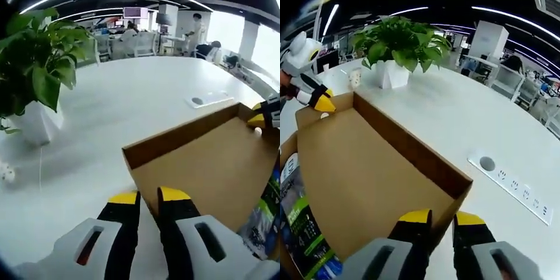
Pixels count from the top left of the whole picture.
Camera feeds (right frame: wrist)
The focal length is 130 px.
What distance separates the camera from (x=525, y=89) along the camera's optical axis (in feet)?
5.86

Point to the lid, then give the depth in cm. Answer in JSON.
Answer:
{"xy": [364, 176], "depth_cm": 14.5}

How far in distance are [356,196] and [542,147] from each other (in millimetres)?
593

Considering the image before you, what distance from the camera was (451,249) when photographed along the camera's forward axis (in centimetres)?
13.6

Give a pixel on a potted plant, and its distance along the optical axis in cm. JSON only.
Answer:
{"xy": [397, 56], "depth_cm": 31.5}

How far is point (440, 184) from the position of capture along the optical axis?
0.476ft

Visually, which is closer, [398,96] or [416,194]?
[416,194]

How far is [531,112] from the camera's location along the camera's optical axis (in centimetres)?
183.1

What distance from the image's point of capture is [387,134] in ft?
0.64

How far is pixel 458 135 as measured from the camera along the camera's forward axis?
31.5 centimetres

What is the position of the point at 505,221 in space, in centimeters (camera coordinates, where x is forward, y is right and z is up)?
(16.0, 15.5, -15.4)

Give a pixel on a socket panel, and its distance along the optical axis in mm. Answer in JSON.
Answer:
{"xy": [514, 188], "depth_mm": 210}

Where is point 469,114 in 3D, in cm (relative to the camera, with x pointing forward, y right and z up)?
(39.3, 16.3, 8.7)

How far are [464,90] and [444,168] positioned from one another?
20.92 inches

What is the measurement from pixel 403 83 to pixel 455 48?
5226 mm

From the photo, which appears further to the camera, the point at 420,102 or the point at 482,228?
the point at 420,102

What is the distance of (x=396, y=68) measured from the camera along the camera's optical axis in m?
0.41

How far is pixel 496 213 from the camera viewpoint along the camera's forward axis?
17.4 cm

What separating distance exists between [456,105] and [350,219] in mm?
439

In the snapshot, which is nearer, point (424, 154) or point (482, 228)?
point (482, 228)
